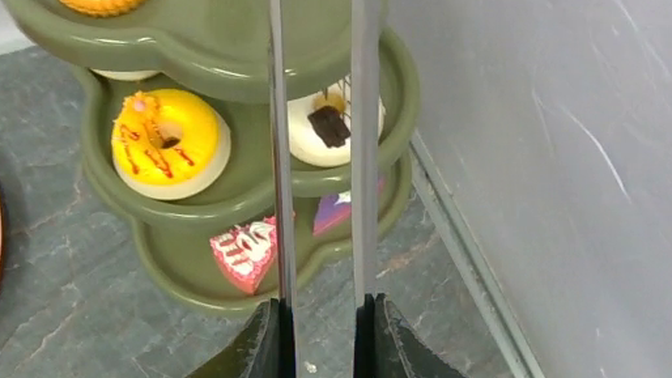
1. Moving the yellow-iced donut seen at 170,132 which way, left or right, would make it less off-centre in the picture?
right
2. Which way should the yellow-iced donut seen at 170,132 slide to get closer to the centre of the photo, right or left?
right
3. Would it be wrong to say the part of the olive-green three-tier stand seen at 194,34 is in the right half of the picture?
yes
